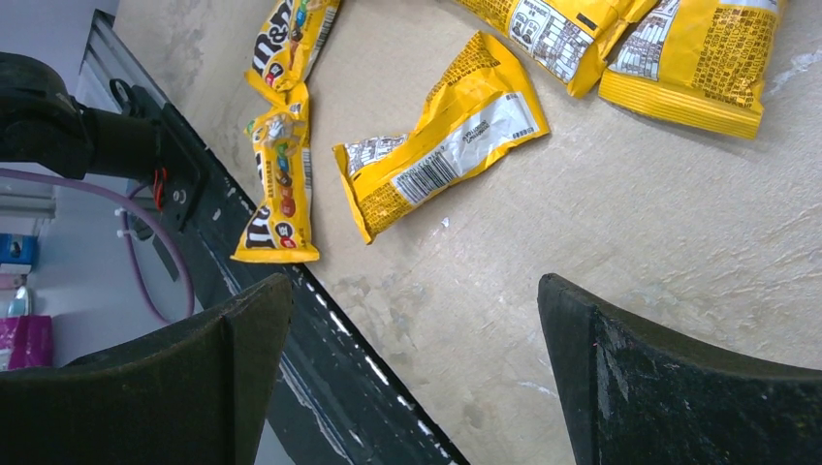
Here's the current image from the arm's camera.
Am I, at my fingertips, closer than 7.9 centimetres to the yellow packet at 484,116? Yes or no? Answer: No
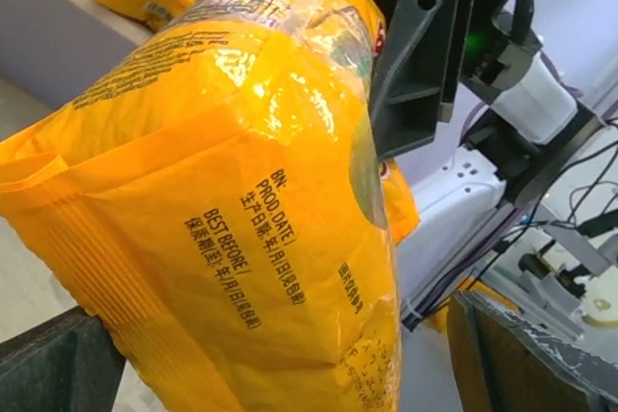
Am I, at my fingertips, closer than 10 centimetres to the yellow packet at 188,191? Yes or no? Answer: Yes
